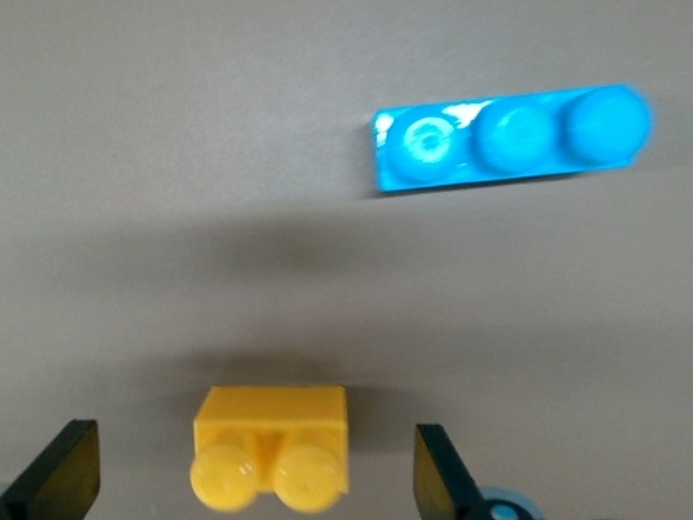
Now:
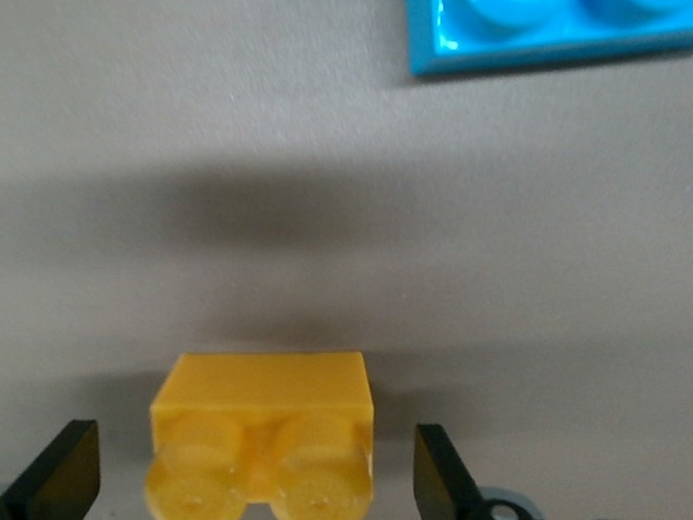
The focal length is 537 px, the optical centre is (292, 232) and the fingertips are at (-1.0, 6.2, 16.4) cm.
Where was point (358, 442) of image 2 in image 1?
[336, 448]
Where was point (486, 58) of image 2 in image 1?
[419, 188]
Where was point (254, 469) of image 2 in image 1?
[264, 465]
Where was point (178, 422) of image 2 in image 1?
[212, 433]
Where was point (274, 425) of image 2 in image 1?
[277, 435]
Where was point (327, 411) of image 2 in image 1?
[315, 427]
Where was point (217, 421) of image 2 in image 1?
[238, 432]
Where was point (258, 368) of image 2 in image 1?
[268, 397]
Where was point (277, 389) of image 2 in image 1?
[280, 412]
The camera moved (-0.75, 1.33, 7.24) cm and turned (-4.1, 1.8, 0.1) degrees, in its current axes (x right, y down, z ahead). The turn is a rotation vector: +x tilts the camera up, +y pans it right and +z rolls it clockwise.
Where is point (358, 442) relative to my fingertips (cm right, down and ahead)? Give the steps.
Match in image 1: (336, 448)
Lens distortion: small
Corrected for the turn = (336, 448) rotated by (4.1, -1.8, -0.1) degrees = (318, 404)
Disparity in x = 318 - 358 = -40 px
Pixels from centre = 318 - 292 = 26 px
Depth = (focal length * move right - pixels from centre * move ahead) / disparity = (537 * (-0.75) - 26 * 7.24) / (-40) = (-402.75 - 188.24) / (-40) = -590.99 / (-40) = 14.8 cm
Right of the camera = (x - centre x) * depth / focal length = (358 - 292) * 14.8 / 537 = 1.8 cm
Down from the camera = (y - centre y) * depth / focal length = (442 - 232) * 14.8 / 537 = 5.8 cm
From the fingertips = (right, down, depth) - fingertips = (1.8, 5.8, 14.8) - (-1.0, 6.2, 16.4) = (2.8, -0.4, -1.6) cm
Is that point where the fingertips would close? maybe
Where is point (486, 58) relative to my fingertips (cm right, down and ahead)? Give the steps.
Match in image 1: (419, 188)
Lens distortion: small
Corrected for the turn = (419, 188) rotated by (4.1, -1.8, -0.1) degrees = (402, 149)
Disparity in y = 149 - 58 = 91 px
Pixels from centre = 149 - 232 = -83 px
Depth = (focal length * move down - pixels from centre * move ahead) / disparity = (537 * 1.33 - (-83) * 7.24) / 91 = (714.21 - (-600.92)) / 91 = 1315.13 / 91 = 14.5 cm
Right of the camera = (x - centre x) * depth / focal length = (486 - 292) * 14.5 / 537 = 5.2 cm
Down from the camera = (y - centre y) * depth / focal length = (58 - 232) * 14.5 / 537 = -4.7 cm
From the fingertips = (right, down, depth) - fingertips = (5.2, -4.7, 14.5) - (-1.0, 6.2, 16.4) = (6.2, -10.9, -1.9) cm
Is that point where the fingertips would close? no
